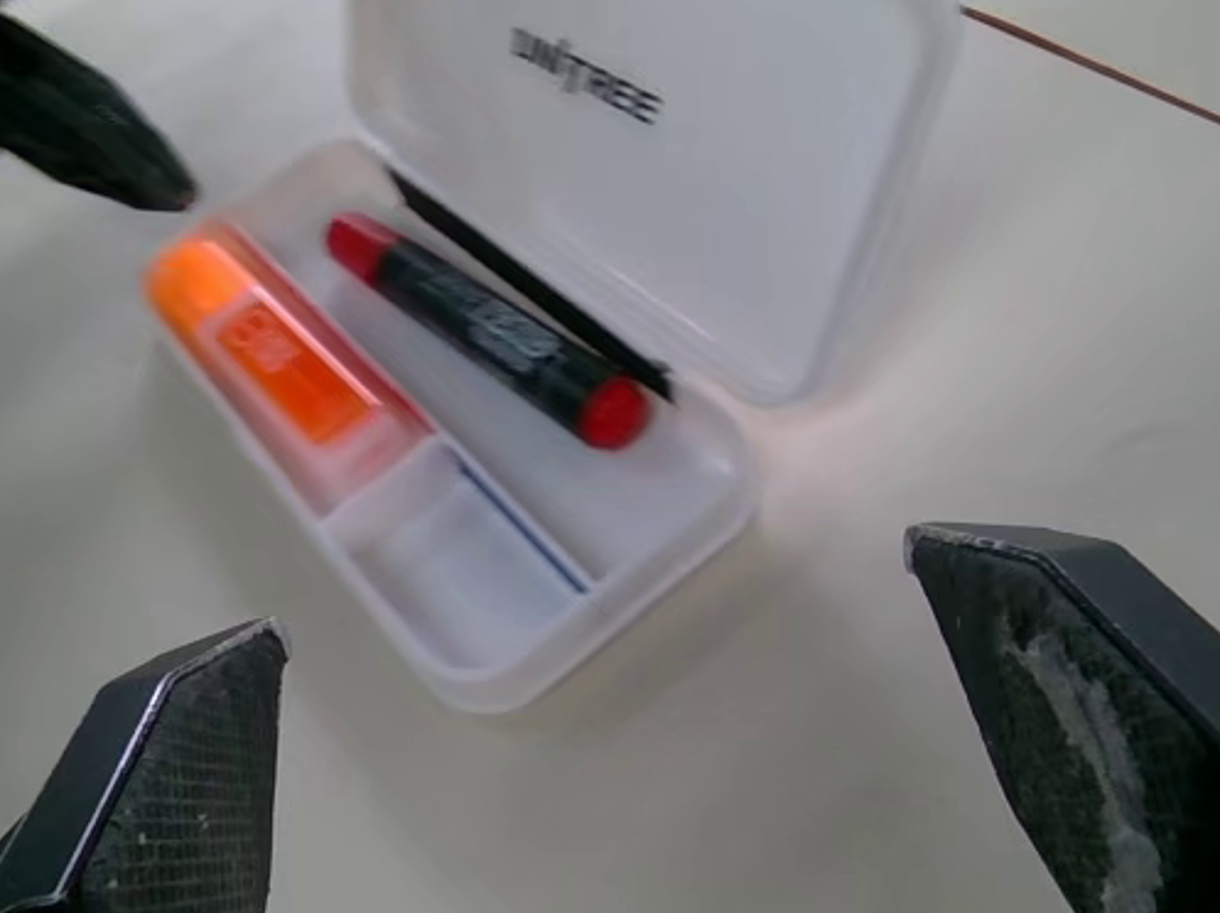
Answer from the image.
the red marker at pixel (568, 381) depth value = 228 millimetres.
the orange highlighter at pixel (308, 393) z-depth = 251 millimetres.
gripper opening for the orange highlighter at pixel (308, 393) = 36 millimetres.
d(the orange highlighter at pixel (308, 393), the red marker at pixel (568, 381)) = 70 millimetres.
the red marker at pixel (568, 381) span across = 17 millimetres.
